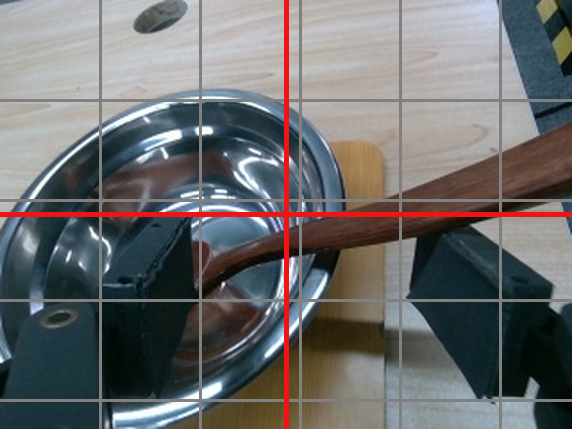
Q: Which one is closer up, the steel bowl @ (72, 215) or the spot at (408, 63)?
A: The steel bowl @ (72, 215)
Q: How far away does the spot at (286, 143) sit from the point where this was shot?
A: 0.154 metres
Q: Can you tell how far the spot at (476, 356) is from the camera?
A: 0.075 metres
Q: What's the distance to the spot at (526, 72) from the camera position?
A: 1.024 metres
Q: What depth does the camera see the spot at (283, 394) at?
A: 0.141 metres
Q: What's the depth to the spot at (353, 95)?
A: 0.223 metres
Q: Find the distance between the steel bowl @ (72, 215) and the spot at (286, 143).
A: 0.101 metres
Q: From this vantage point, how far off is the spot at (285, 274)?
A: 0.159 metres
